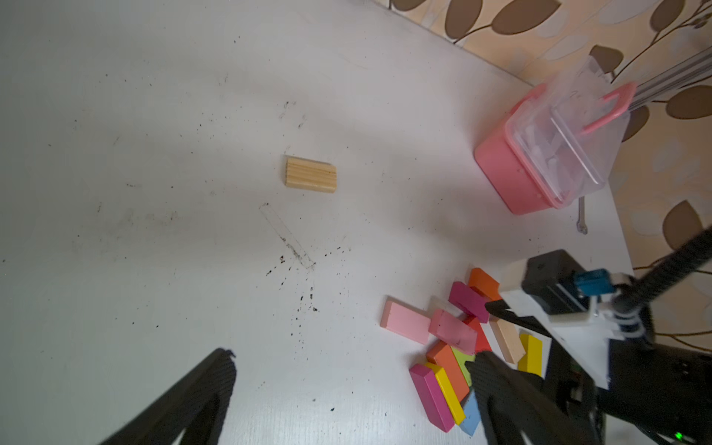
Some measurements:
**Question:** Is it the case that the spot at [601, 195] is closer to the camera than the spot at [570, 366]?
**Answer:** No

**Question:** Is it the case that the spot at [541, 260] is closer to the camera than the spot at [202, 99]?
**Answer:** Yes

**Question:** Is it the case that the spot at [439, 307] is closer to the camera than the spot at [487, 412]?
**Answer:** No

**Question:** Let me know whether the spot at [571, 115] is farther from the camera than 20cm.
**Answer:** Yes

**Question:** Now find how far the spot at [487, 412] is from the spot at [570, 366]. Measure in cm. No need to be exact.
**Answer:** Around 18cm

